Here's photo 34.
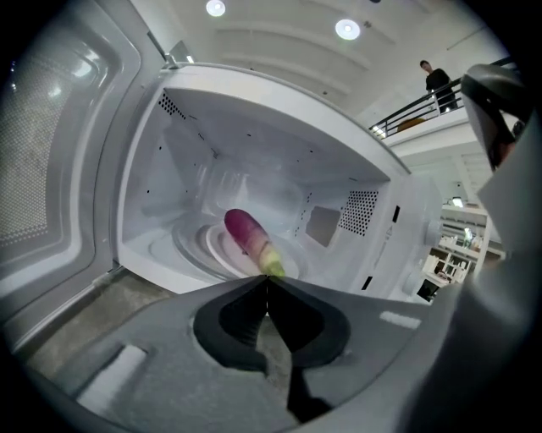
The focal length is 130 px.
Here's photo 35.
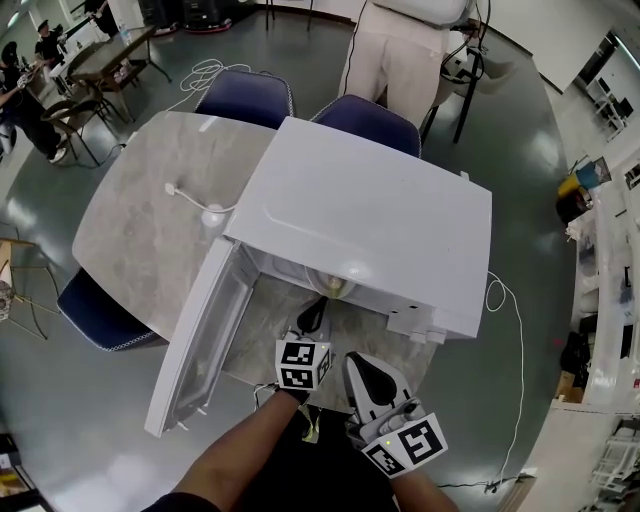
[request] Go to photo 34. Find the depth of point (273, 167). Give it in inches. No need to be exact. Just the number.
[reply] 13
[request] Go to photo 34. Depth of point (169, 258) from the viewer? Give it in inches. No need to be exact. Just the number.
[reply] 5
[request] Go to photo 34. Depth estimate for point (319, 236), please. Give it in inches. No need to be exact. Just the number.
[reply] 10
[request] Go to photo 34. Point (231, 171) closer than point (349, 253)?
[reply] nope
